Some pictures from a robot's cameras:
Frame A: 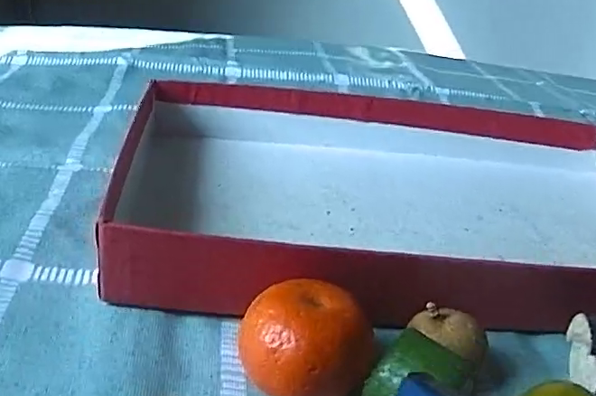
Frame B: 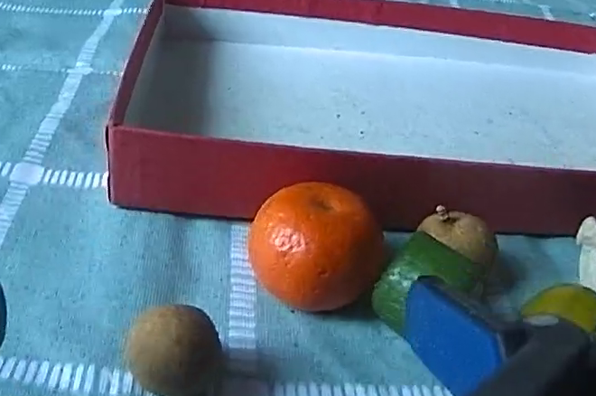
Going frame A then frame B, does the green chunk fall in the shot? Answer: no
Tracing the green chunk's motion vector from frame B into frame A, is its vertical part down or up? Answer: down
